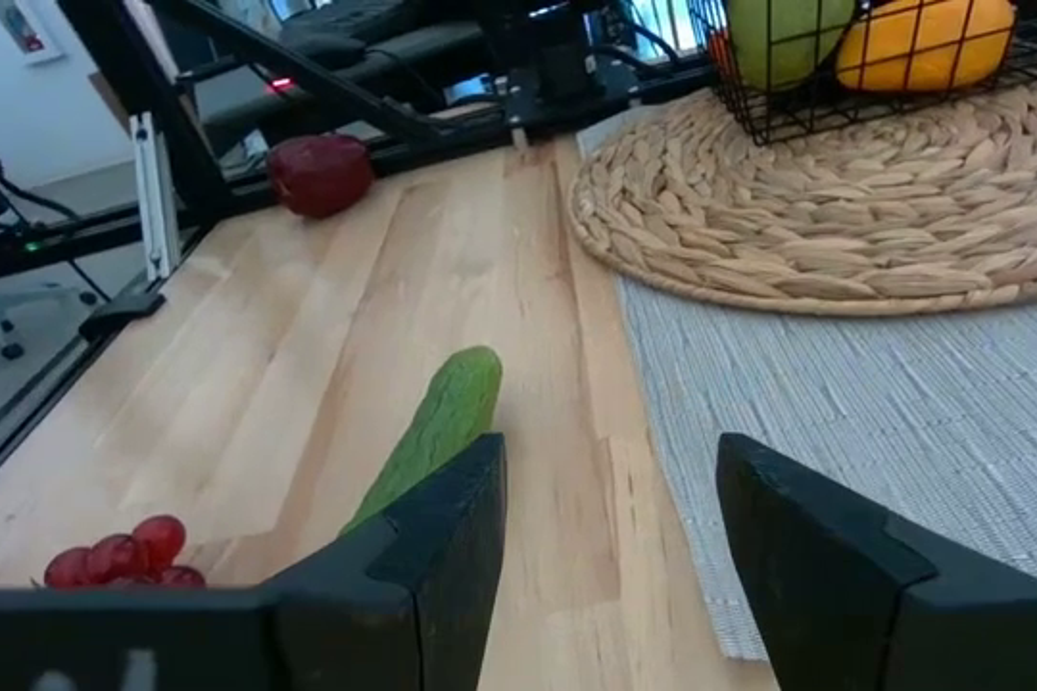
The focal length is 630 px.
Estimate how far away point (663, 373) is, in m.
0.276
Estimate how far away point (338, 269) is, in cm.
44.6
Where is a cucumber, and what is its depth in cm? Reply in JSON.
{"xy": [454, 419], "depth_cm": 24.0}
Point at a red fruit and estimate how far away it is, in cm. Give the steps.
Location: (158, 534)
Edges: (152, 518), (172, 559)
Span in the image = √((172 - 152)² + (559 - 518)²) = 46 px
Physical span ≈ 1.7 cm
Distance = focal length × physical span / span in the image = 630 × 1.7 / 46 = 23.3 cm
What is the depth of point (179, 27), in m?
0.566
